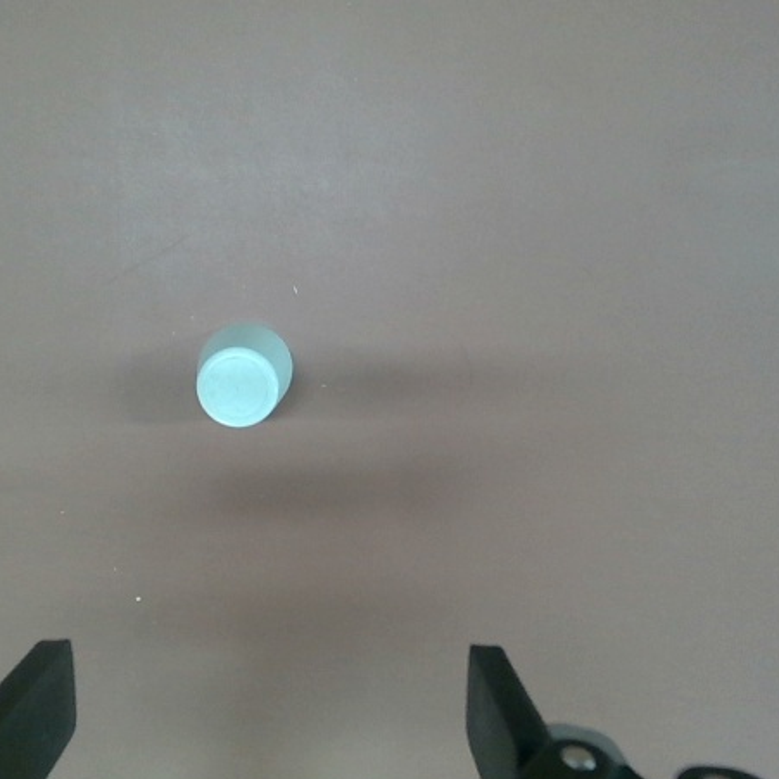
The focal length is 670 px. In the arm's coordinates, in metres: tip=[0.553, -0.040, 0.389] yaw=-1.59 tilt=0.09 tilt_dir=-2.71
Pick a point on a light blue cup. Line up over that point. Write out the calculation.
Light blue cup: at (246, 367)
Where the gripper would land: (284, 395)
Offset right in the image ≈ -0.025 m
Offset up in the image ≈ 0.035 m
Image right, in the arm's axes = (cos(yaw), sin(yaw)) = (cos(-1.59), sin(-1.59)) = (-0.019, -1.000)
Image up, in the arm's axes = (-sin(yaw), cos(yaw)) = (1.000, -0.019)
Move = offset right · image right + offset up · image up = -0.025 · (-0.019, -1.000) + 0.035 · (1.000, -0.019) = (0.035, 0.024) m
Goal = tip + move = (0.553, -0.040) + (0.035, 0.024) = (0.588, -0.016) m
Distance to move = √(0.035² + 0.024²) = 0.042 m
Lined up before moving (within 0.02 m)? 0.042 ≥ 0.02, so no
